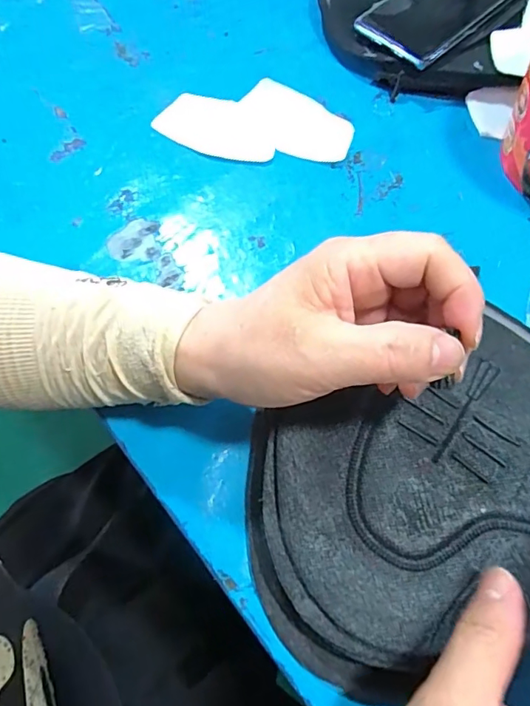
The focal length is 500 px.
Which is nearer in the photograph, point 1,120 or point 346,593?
point 346,593

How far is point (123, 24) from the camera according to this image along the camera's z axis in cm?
42.5

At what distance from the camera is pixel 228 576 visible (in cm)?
26.3

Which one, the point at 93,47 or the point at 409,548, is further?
the point at 93,47

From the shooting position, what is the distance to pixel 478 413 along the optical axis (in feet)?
0.841

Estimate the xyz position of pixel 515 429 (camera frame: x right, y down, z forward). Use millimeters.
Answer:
(127, 39, 250)

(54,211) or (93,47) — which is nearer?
(54,211)

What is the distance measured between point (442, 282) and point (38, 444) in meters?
1.018

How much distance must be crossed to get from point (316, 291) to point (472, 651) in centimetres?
14.7

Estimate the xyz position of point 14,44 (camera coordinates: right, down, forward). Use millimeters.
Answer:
(-206, -255, 421)

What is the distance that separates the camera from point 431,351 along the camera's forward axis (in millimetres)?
184

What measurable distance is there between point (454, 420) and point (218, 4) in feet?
1.341

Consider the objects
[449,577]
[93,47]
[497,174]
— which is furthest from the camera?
[93,47]

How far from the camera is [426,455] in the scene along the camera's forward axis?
0.817 ft

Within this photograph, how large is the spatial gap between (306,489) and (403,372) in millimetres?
91

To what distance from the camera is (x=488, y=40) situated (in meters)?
0.376

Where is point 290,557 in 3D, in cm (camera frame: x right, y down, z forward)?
(1.3, 9.5, 23.9)

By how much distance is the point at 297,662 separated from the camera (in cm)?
24.7

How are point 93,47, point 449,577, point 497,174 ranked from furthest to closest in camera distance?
1. point 93,47
2. point 497,174
3. point 449,577

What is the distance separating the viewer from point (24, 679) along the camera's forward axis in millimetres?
192

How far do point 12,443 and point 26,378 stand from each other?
0.871 meters

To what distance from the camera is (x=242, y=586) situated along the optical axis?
26.2 centimetres

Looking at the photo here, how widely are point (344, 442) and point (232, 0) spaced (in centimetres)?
40.7
